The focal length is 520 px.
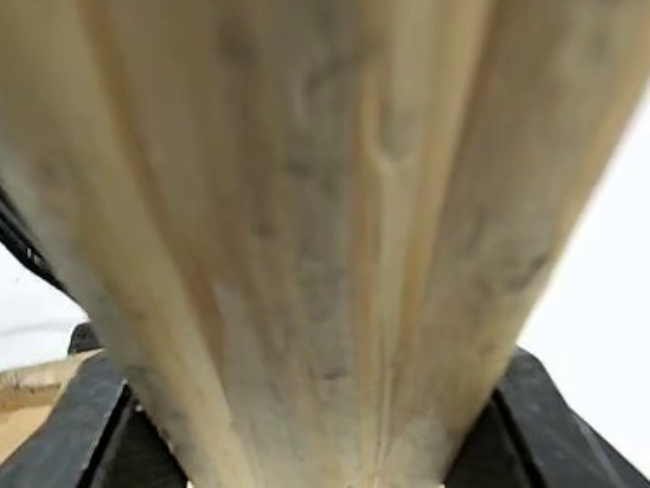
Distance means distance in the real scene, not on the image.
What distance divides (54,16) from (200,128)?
0.46 inches

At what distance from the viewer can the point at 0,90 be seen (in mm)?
40

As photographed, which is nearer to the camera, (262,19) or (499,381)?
(262,19)

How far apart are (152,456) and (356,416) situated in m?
0.03

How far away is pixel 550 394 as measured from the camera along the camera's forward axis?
63mm

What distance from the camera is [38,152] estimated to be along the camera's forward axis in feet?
0.14

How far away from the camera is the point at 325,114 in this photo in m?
0.04

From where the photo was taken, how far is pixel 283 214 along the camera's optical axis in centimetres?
4.6

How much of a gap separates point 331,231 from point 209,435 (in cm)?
3.3

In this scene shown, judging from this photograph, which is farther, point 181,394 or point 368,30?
point 181,394

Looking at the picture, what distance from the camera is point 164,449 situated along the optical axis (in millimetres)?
69

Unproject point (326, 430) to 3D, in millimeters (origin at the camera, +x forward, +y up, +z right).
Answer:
(61, -22, 0)

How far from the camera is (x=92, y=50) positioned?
3.9cm

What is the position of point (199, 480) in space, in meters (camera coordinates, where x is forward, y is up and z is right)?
(0.072, -0.034, -0.018)

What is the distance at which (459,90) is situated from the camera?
0.04 m

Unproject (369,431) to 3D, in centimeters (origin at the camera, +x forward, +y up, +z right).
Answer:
(6.2, -2.3, 0.6)

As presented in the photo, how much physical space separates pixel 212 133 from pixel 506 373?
47mm

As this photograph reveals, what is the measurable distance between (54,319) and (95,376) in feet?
1.02

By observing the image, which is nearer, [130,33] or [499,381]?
[130,33]

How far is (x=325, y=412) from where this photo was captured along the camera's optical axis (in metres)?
0.06
